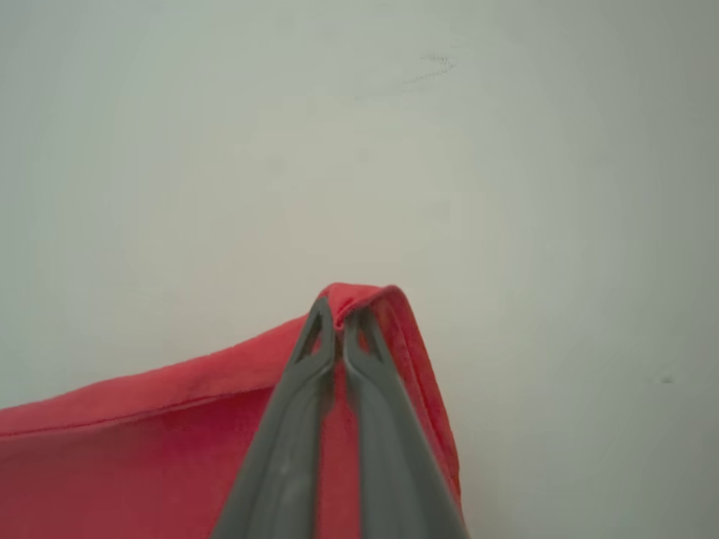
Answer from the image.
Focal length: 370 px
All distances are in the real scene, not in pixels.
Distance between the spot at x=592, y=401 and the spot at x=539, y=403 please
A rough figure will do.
Straight line: 47 mm.
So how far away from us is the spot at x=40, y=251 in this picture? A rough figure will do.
Looks like 378 mm.
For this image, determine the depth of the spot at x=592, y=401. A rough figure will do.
It's about 338 mm away.
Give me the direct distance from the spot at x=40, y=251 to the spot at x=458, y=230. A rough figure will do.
The distance is about 430 mm.
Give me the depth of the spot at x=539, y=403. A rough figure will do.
Close to 344 mm.
